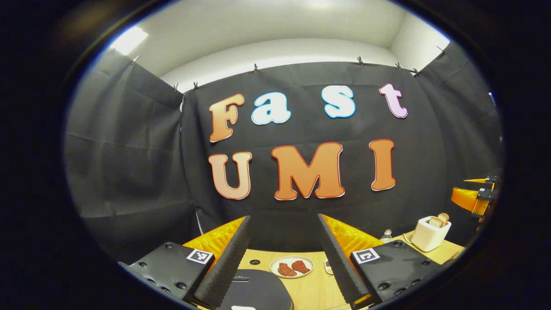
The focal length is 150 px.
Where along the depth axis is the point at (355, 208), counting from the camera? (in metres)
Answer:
roughly 0.603 metres
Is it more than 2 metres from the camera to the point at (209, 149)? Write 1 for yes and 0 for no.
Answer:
0
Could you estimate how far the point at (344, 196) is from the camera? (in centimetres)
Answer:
roughly 62.9 centimetres
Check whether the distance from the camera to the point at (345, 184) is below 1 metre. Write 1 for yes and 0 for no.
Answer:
1
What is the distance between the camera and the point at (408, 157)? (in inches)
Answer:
roughly 20.9 inches
